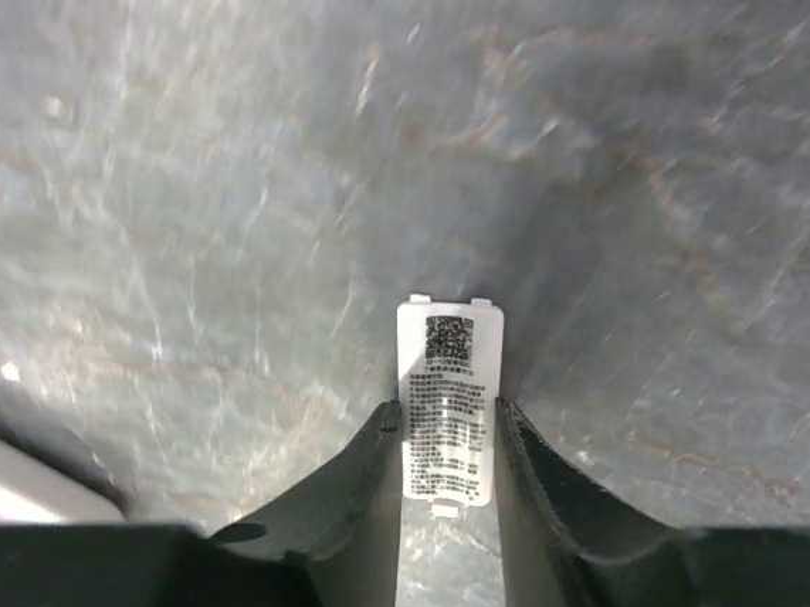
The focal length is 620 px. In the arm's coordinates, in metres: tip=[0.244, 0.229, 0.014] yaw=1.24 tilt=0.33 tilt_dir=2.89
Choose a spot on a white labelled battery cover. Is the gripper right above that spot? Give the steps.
White labelled battery cover: pixel (448, 403)
Spot straight below the gripper: (449, 405)
Gap right in the image ≈ 0.000 m
Gap up in the image ≈ 0.001 m
Image right, in the arm's axes = (cos(yaw), sin(yaw)) = (cos(1.24), sin(1.24)) = (0.325, 0.946)
Image up, in the arm's axes = (-sin(yaw), cos(yaw)) = (-0.946, 0.325)
Move = gap right * image right + gap up * image up = 0.000 * (0.325, 0.946) + 0.001 * (-0.946, 0.325) = (-0.001, 0.000) m
New position = tip + move = (0.244, 0.229) + (-0.001, 0.000) = (0.243, 0.229) m
Length of the move = sqrt((-0.001)^2 + 0.000^2) = 0.001 m
Lined up (within 0.02 m)? 0.001 < 0.02, so yes
